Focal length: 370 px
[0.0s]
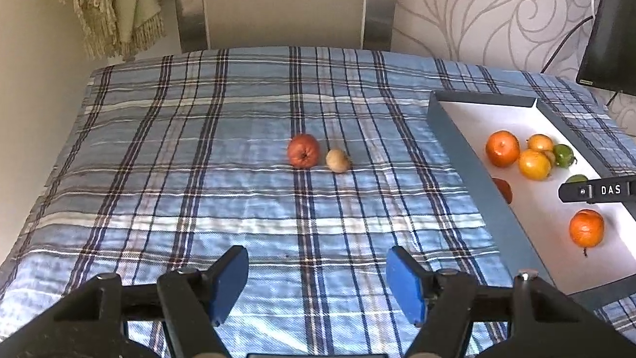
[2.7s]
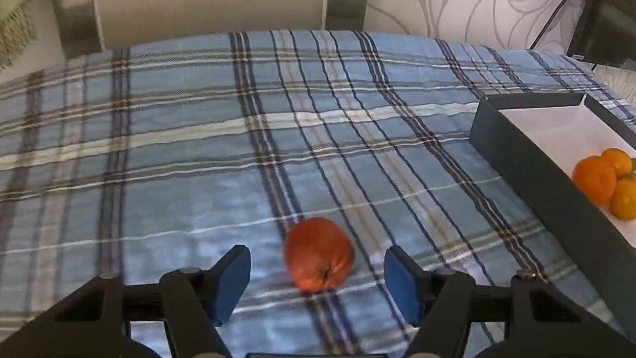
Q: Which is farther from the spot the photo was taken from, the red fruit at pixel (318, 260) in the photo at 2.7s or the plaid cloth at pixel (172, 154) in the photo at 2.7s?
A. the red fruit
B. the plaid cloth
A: B. the plaid cloth
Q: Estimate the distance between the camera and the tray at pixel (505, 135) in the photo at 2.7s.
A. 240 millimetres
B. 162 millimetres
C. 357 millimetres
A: A. 240 millimetres
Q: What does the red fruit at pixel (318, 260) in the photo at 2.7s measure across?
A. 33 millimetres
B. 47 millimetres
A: A. 33 millimetres
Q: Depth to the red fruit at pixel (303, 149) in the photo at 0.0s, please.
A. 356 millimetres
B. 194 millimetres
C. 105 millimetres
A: A. 356 millimetres
